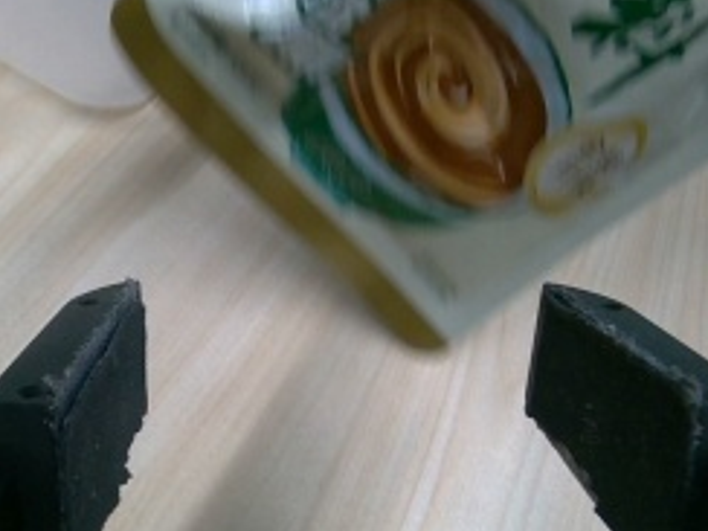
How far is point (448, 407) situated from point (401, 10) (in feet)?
0.341

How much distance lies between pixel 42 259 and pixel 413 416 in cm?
11.0

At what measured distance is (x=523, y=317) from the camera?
8.07 inches

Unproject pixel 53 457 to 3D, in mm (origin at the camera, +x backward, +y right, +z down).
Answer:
(-66, -33, 21)

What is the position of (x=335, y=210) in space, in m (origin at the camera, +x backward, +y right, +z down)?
(-0.151, -0.005, -0.013)

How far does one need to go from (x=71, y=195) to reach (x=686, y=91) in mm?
157

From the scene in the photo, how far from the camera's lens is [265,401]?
0.530 feet

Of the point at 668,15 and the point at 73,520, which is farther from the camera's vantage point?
the point at 668,15

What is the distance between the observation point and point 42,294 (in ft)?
0.519

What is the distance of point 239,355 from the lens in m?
0.167

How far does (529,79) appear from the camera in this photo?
0.135m

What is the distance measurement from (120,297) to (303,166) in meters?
0.064

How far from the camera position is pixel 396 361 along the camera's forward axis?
18.1cm

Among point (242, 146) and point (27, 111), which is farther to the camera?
point (27, 111)

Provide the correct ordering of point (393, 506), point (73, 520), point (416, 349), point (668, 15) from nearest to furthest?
point (73, 520) < point (668, 15) < point (393, 506) < point (416, 349)

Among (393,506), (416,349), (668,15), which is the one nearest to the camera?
(668,15)

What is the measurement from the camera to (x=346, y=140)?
0.142 m

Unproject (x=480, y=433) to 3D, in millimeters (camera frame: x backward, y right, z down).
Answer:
(-176, 34, 46)

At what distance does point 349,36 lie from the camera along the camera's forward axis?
13.0cm

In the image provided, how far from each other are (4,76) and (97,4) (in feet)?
0.202

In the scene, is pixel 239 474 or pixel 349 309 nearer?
pixel 239 474

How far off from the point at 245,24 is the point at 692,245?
19.8 cm

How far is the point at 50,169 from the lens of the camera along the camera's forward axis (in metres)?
0.181
